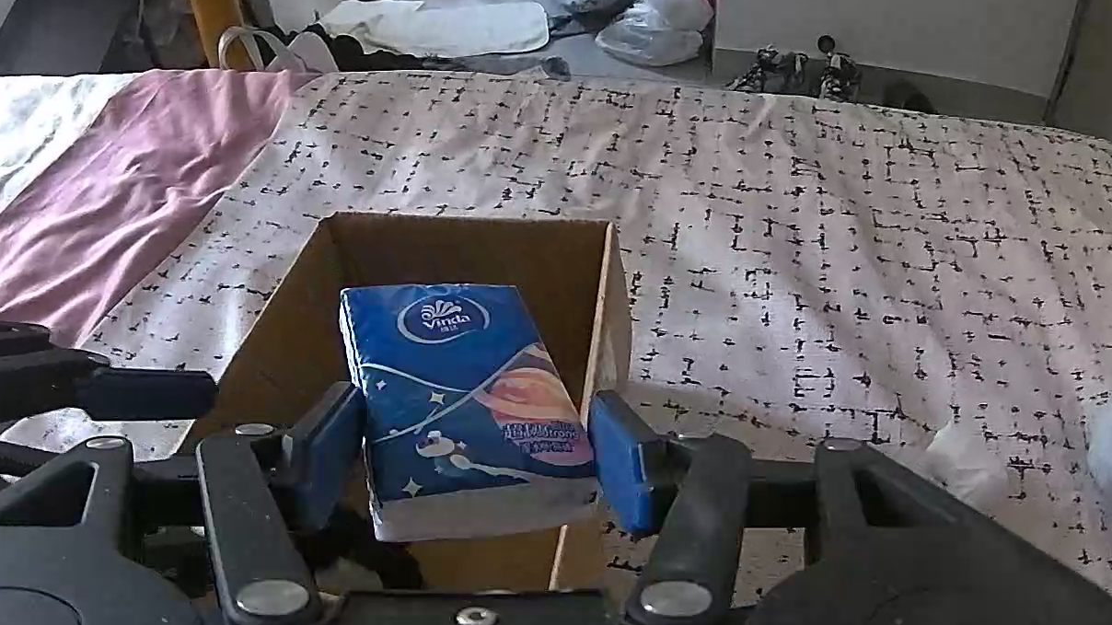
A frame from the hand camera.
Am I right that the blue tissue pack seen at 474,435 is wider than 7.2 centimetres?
No
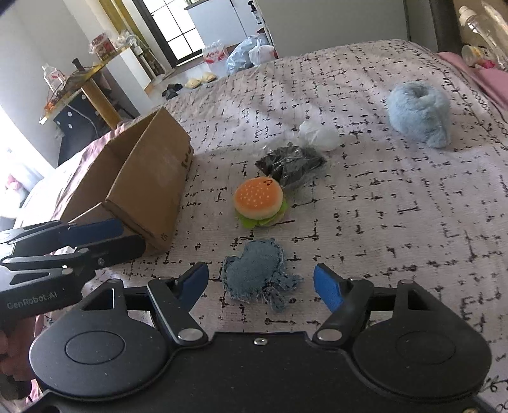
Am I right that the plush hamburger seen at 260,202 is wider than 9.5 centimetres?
No
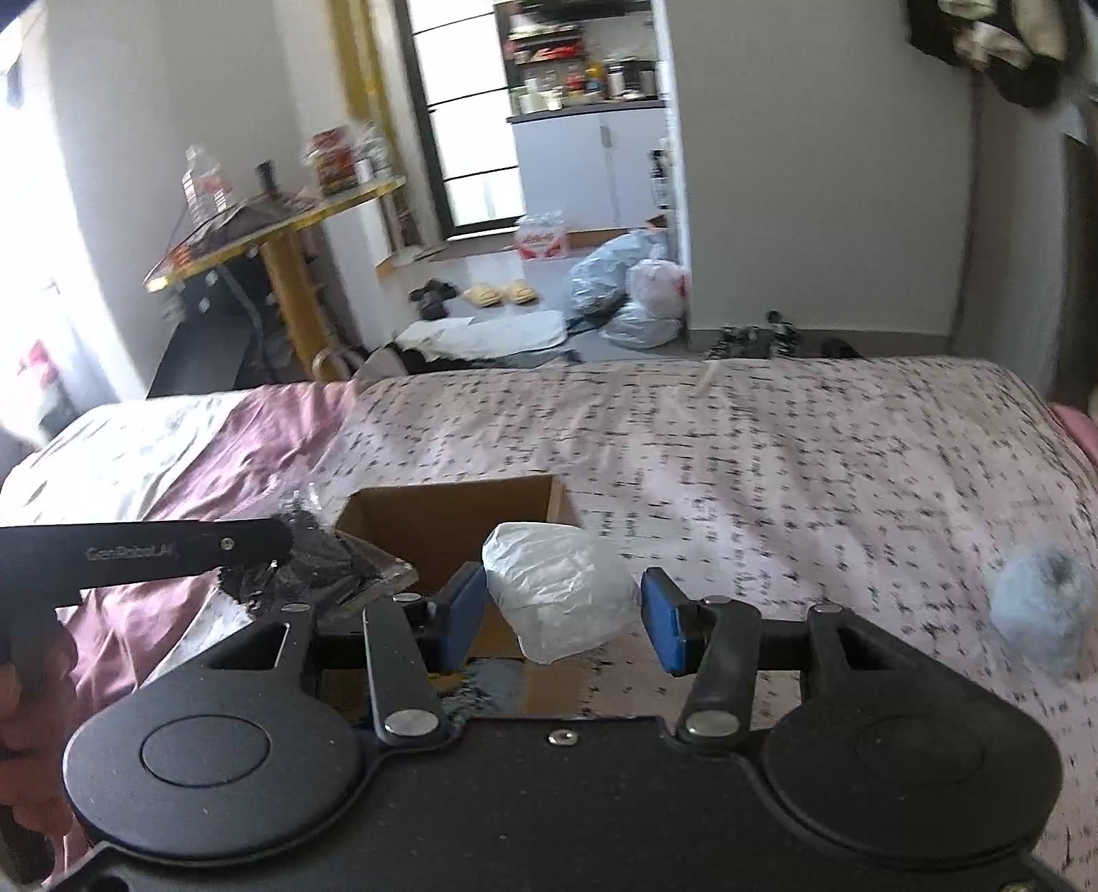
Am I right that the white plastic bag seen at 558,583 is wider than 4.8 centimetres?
No
